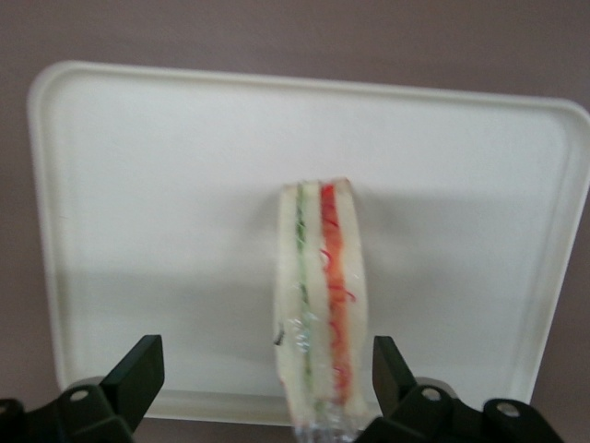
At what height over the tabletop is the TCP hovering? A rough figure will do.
11 centimetres

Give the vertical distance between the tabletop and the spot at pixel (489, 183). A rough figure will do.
0 centimetres

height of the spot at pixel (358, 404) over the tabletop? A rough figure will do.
7 centimetres

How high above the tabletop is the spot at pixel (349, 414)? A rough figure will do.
8 centimetres

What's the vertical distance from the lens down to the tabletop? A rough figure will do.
26 centimetres

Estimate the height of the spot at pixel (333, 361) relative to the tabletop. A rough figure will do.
8 centimetres

